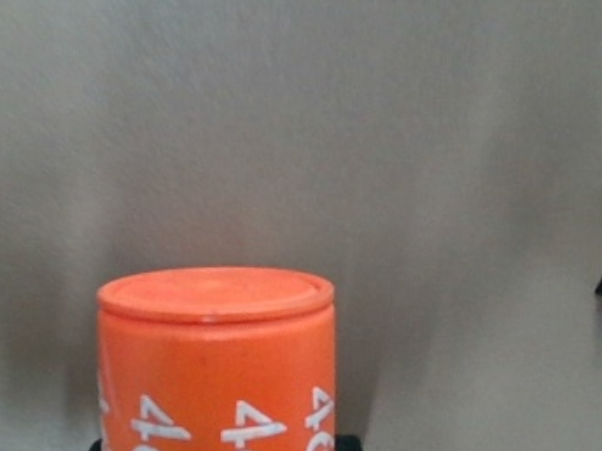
### I'd like the distance from the camera to the surface at (147, 67).
14.8cm

### Tell me the distance between the surface at (462, 261) and the surface at (511, 345).
2.5cm

### Which is nearer to the camera, would you say: the surface at (464, 203) or the orange cylinder at (216, 439)?
the orange cylinder at (216, 439)

